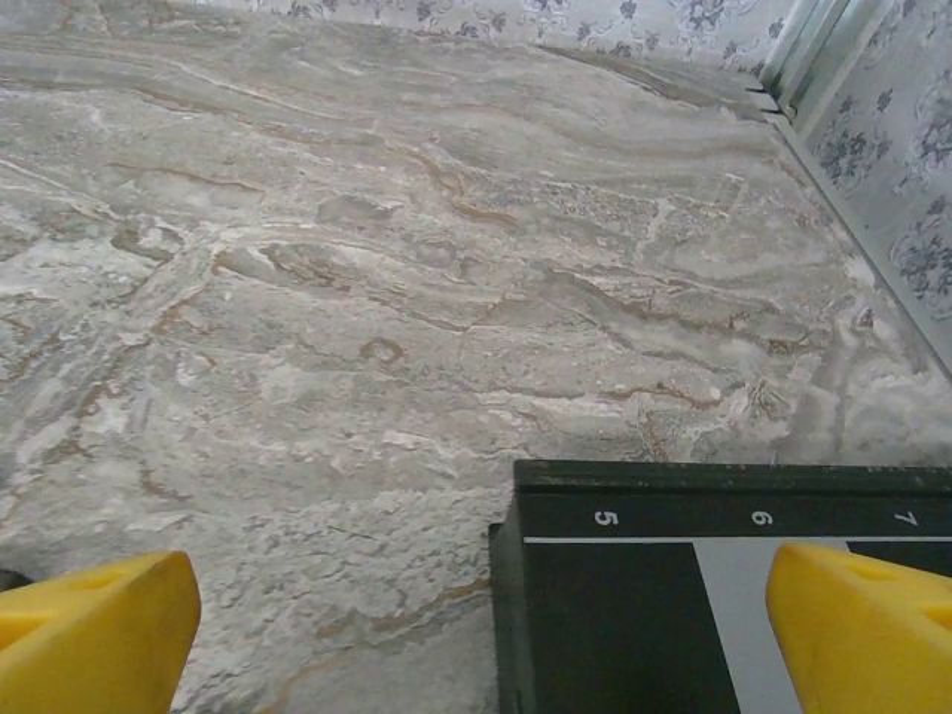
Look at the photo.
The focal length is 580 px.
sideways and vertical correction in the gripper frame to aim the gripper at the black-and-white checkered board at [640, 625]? right 1.3 inches; down 1.3 inches
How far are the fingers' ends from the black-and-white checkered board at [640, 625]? 1.9 inches
